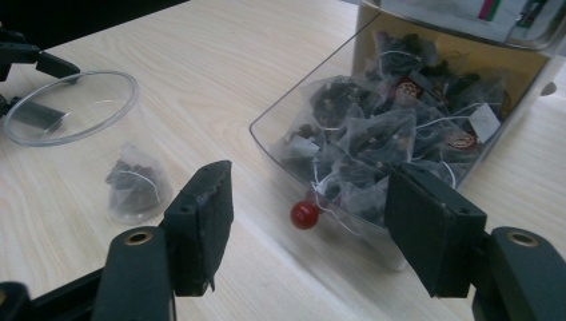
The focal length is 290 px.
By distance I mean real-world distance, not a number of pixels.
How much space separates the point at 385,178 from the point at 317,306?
0.282ft

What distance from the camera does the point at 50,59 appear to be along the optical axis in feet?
1.11

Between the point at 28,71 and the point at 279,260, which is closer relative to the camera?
the point at 279,260

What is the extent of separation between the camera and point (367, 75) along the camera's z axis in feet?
0.73

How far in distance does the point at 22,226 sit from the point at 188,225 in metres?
0.24

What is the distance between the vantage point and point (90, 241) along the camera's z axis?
21.0 cm

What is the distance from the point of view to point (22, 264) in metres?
0.20

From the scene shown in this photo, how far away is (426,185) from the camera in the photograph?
81 millimetres

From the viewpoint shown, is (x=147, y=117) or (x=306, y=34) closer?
(x=147, y=117)

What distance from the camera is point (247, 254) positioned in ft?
0.64

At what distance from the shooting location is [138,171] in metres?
0.19

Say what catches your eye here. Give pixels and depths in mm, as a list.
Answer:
- small red knob [305, 216]: 173 mm

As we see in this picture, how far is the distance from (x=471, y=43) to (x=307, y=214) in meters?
0.17

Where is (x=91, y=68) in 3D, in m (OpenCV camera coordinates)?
(-0.255, -0.122, 0.384)

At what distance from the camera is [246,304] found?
175mm

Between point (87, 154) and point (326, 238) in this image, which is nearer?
point (87, 154)

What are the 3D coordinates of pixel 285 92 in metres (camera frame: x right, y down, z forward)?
(0.003, -0.075, 0.323)

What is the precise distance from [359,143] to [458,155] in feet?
0.21
